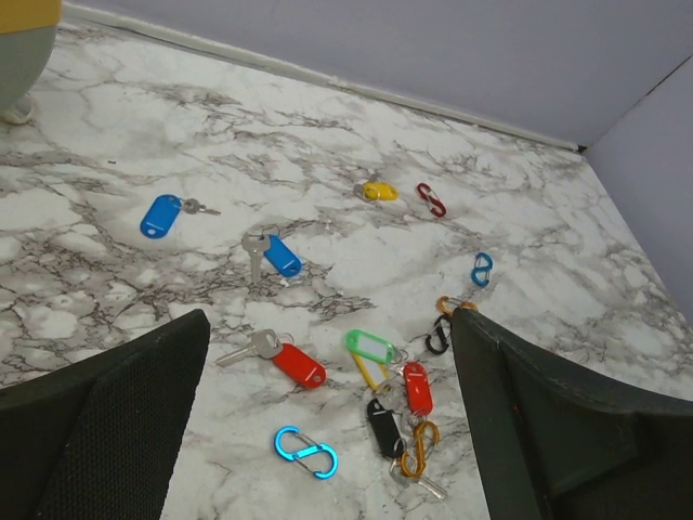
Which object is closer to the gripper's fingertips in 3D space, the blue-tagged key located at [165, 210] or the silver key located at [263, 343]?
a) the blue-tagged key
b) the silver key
b
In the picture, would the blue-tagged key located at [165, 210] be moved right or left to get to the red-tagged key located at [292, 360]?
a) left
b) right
b
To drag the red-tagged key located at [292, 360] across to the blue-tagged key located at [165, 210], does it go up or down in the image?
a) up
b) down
a
